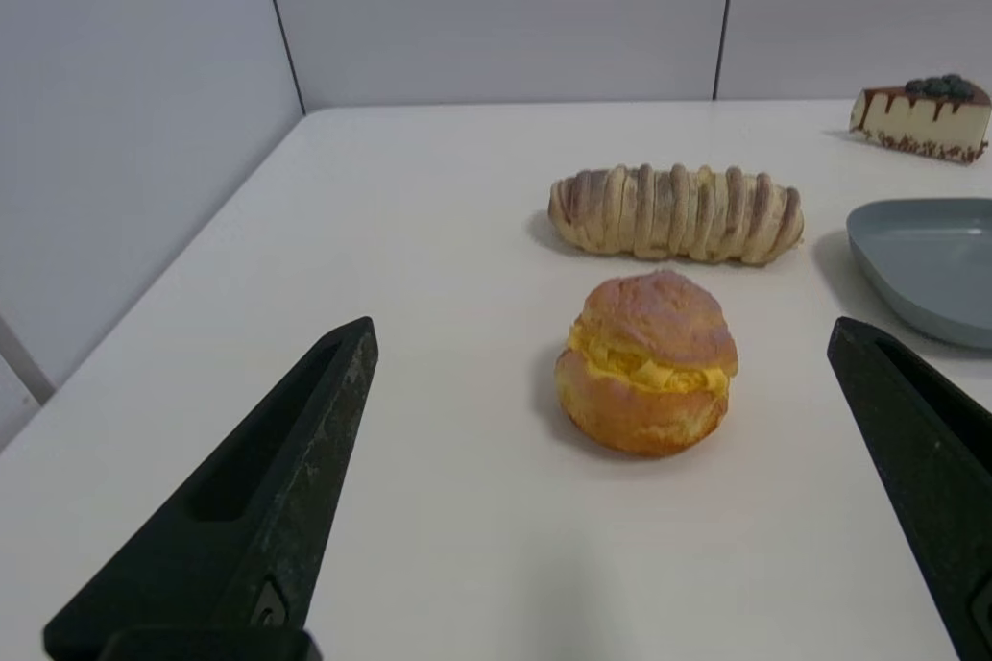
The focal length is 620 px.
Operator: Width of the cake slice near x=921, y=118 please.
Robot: 55 millimeters
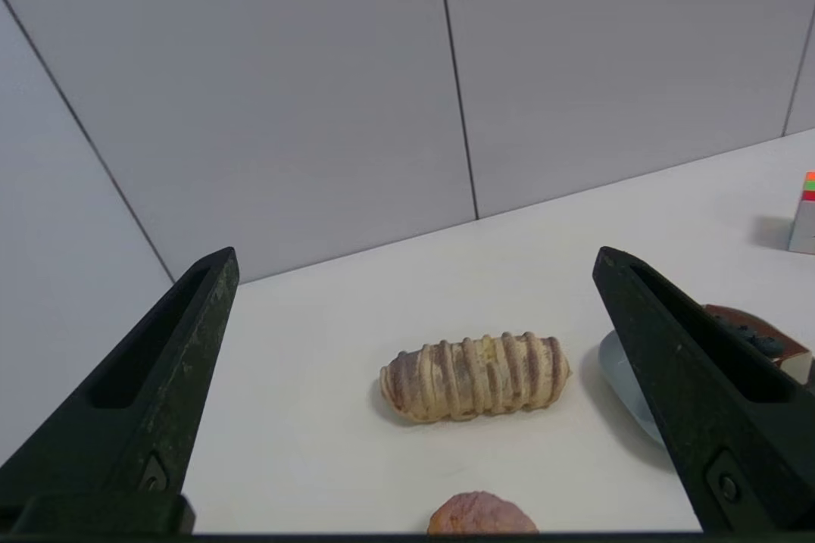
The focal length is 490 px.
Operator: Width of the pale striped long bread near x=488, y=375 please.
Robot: 59 millimeters
